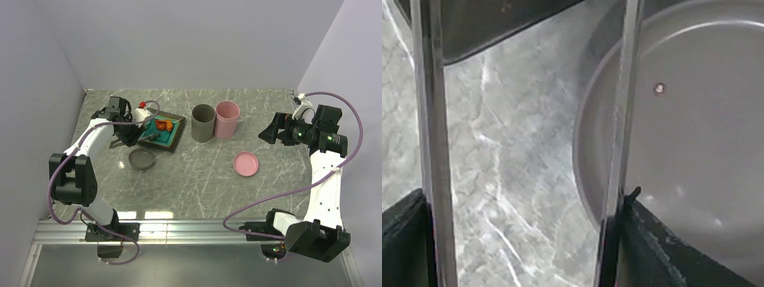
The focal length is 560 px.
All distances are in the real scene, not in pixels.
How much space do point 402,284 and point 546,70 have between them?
0.438ft

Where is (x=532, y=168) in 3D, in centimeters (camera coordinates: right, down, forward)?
(-1.8, 1.1, 25.0)

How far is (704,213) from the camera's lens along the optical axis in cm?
23.3

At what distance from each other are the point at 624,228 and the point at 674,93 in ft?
0.349

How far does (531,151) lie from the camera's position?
247mm

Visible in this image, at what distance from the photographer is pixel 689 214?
23.3 centimetres

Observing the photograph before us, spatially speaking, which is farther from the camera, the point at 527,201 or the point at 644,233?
the point at 527,201

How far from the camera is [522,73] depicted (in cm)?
23.3

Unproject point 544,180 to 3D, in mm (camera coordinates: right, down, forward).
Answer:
(-13, 16, 252)

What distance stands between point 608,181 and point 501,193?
5.9 cm

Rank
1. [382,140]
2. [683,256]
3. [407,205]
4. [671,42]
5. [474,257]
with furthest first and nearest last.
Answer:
[474,257] > [382,140] > [671,42] > [407,205] > [683,256]

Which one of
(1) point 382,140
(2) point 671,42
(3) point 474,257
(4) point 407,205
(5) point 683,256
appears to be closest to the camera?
(5) point 683,256

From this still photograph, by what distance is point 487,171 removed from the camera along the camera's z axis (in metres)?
0.253

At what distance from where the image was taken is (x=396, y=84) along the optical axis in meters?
0.240

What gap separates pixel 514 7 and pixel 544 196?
0.092m

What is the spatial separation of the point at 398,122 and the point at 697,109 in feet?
0.425

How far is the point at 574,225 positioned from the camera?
0.261 meters

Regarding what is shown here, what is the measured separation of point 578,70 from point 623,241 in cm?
11.3

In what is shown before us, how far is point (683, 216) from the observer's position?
0.234 m

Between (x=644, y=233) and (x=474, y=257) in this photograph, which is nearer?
(x=644, y=233)

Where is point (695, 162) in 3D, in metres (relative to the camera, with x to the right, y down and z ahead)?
(0.050, 0.008, 0.229)

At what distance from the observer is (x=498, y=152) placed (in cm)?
24.9
